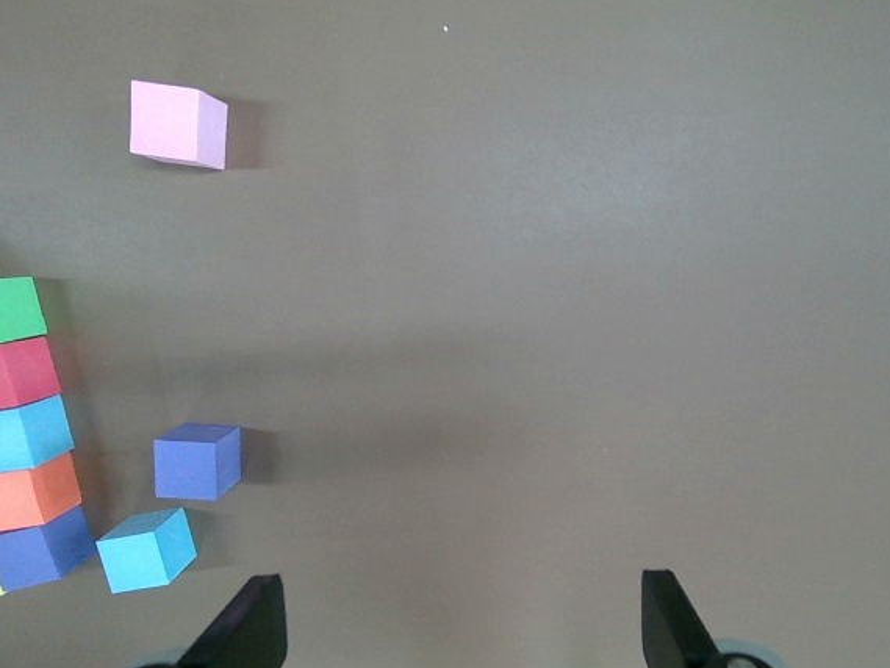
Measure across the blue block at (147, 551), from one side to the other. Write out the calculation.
Real size ≈ 7.9 cm
Edge pixels: (136, 514), (158, 585)
Apparent size = sqrt((158 - 136)^2 + (585 - 514)^2) = 74 px
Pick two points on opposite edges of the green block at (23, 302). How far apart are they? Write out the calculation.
Real size ≈ 6.2 cm
Edge pixels: (23, 277), (23, 338)
Apparent size = 338 - 277 = 61 px
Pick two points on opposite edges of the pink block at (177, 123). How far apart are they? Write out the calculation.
Real size ≈ 6.3 cm
Edge pixels: (173, 161), (182, 88)
Apparent size = sqrt((182 - 173)^2 + (161 - 88)^2) = 74 px
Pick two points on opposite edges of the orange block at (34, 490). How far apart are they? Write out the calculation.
Real size ≈ 5.8 cm
Edge pixels: (28, 470), (45, 524)
Apparent size = sqrt((45 - 28)^2 + (524 - 470)^2) = 57 px
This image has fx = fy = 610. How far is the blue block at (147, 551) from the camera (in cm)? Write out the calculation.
Depth = focal length * real size / apparent size = 610 * 7.9 / 74 = 65.1 cm
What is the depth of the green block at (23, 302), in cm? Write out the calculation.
Depth = focal length * real size / apparent size = 610 * 6.2 / 61 = 62.0 cm
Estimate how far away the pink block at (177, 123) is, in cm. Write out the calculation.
Depth = focal length * real size / apparent size = 610 * 6.3 / 74 = 51.9 cm
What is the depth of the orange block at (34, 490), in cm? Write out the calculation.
Depth = focal length * real size / apparent size = 610 * 5.8 / 57 = 62.1 cm
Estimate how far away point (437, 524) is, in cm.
66.8
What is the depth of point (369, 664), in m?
0.700
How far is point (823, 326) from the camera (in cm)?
63.1
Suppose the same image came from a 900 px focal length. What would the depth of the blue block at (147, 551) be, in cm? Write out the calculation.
Depth = focal length * real size / apparent size = 900 * 7.9 / 74 = 96.1 cm
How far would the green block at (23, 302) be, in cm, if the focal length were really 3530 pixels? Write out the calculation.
Depth = focal length * real size / apparent size = 3530 * 6.2 / 61 = 358.8 cm
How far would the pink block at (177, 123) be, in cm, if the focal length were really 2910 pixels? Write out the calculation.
Depth = focal length * real size / apparent size = 2910 * 6.3 / 74 = 247.7 cm
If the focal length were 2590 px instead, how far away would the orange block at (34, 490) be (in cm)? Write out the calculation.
Depth = focal length * real size / apparent size = 2590 * 5.8 / 57 = 263.5 cm
